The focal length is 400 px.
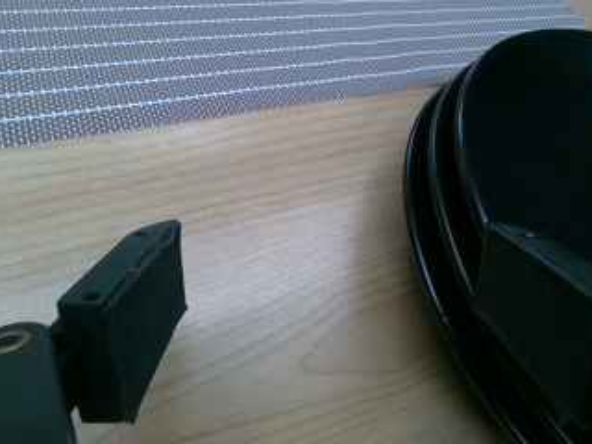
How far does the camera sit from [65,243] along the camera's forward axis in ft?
0.424

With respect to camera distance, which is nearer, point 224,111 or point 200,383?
point 200,383

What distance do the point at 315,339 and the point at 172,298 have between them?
5.8 centimetres

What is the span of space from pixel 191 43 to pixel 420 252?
14.8 centimetres

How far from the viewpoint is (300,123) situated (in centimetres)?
18.1

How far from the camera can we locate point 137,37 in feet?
0.606

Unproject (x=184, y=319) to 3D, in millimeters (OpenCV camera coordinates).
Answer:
(-35, 31, 126)

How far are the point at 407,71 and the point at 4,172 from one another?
0.194 meters

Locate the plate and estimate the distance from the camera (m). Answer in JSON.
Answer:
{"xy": [572, 167], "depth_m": 0.174}

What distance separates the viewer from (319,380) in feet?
0.413

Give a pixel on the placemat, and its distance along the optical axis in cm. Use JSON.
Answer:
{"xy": [184, 63], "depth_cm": 18.3}

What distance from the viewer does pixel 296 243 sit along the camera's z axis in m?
0.149

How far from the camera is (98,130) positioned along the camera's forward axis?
0.505 feet

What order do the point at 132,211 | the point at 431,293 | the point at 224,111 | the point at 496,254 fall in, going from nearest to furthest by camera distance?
1. the point at 496,254
2. the point at 431,293
3. the point at 132,211
4. the point at 224,111

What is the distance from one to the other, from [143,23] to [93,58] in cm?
3.4

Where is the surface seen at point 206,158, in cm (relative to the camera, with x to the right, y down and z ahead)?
(-3.5, -2.5, 15.9)

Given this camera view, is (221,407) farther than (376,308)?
No

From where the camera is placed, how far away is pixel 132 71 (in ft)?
0.568

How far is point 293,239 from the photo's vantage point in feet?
0.490
